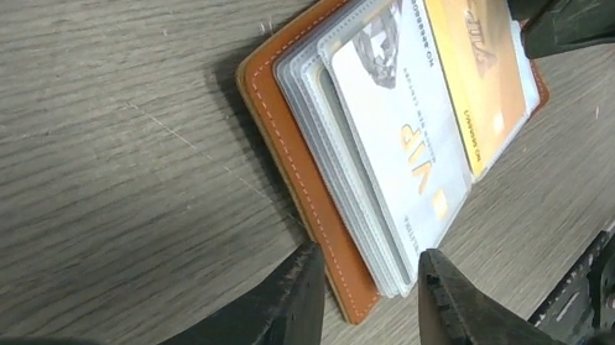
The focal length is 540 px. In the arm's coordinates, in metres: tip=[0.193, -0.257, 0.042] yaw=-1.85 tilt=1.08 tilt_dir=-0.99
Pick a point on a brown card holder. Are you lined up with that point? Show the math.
Brown card holder: at (349, 277)
Going straight down, the gripper lands at: (295, 239)
Gap right in the image ≈ 0.017 m
Gap up in the image ≈ -0.015 m
Image right, in the arm's axes = (cos(yaw), sin(yaw)) = (cos(-1.85), sin(-1.85)) = (-0.276, -0.961)
Image up, in the arm's axes = (-sin(yaw), cos(yaw)) = (0.961, -0.276)
Move = gap right × image right + gap up × image up = 0.017 × (-0.276, -0.961) + (-0.015) × (0.961, -0.276) = (-0.019, -0.012) m
New position = tip + move = (0.193, -0.257) + (-0.019, -0.012) = (0.174, -0.269) m
Distance to move = √((-0.019)² + (-0.012)²) = 0.022 m
Lined up (within 0.02 m)? 0.022 ≥ 0.02, so no
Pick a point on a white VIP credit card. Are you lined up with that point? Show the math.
White VIP credit card: at (390, 79)
Going straight down, the gripper lands at: (295, 239)
Gap right in the image ≈ 0.024 m
Gap up in the image ≈ 0.050 m
Image right, in the arm's axes = (cos(yaw), sin(yaw)) = (cos(-1.85), sin(-1.85)) = (-0.276, -0.961)
Image up, in the arm's axes = (-sin(yaw), cos(yaw)) = (0.961, -0.276)
Move = gap right × image right + gap up × image up = 0.024 × (-0.276, -0.961) + 0.050 × (0.961, -0.276) = (0.041, -0.037) m
New position = tip + move = (0.193, -0.257) + (0.041, -0.037) = (0.234, -0.294) m
Distance to move = √(0.041² + (-0.037)²) = 0.055 m
Lined up (within 0.02 m)? 0.055 ≥ 0.02, so no
